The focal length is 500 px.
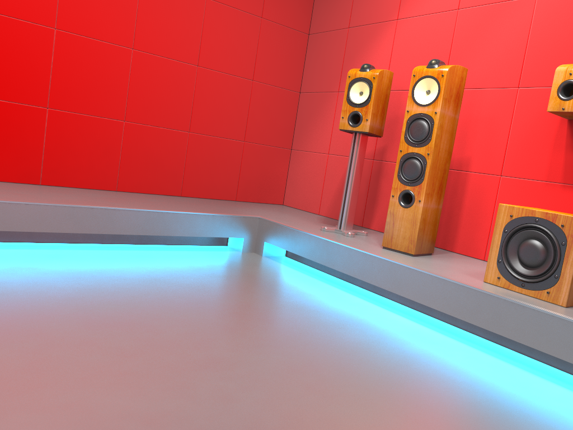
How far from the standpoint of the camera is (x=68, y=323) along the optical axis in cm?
169

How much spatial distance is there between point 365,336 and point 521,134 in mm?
1557

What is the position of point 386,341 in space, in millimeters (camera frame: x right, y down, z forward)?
(402, 508, 1999)

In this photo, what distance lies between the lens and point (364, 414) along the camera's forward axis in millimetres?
1372

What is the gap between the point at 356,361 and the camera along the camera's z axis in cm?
174

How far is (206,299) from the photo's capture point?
7.15 ft

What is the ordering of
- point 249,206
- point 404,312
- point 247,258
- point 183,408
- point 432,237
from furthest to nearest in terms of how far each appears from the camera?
1. point 249,206
2. point 247,258
3. point 432,237
4. point 404,312
5. point 183,408

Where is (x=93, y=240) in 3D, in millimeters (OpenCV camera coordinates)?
(-1139, 150, 2923)

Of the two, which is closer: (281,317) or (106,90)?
(281,317)

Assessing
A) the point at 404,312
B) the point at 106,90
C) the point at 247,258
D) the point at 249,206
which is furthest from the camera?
the point at 249,206

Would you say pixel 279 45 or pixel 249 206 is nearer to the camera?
pixel 249 206

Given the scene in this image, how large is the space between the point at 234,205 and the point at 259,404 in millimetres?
2601

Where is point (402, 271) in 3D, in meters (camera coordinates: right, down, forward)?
(0.55, 0.27, 2.38)

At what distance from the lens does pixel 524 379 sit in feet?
5.94

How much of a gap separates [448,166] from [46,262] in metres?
2.14

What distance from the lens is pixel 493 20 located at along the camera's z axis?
293 centimetres

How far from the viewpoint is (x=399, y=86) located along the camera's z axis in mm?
3474

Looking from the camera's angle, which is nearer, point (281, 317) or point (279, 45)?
point (281, 317)

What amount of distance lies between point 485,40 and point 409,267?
1558mm

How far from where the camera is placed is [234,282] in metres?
2.54

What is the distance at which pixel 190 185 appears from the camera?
3.89 metres

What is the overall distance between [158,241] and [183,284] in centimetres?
89

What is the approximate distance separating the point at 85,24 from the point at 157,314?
2.26 m
